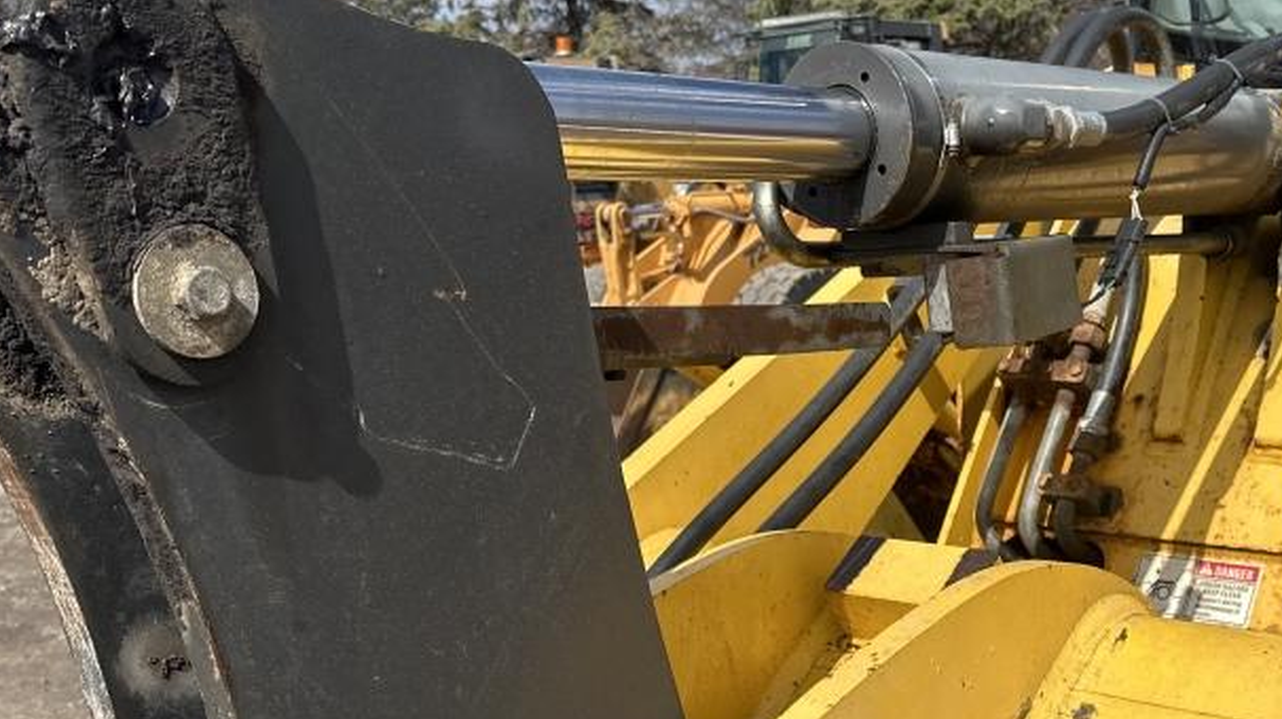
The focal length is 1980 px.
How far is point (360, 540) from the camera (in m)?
1.286
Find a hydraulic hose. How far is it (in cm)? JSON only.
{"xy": [777, 447], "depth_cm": 215.2}
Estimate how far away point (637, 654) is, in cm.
145.0
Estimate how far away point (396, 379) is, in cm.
130.1
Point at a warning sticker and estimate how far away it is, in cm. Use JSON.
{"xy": [1200, 588], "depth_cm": 229.5}
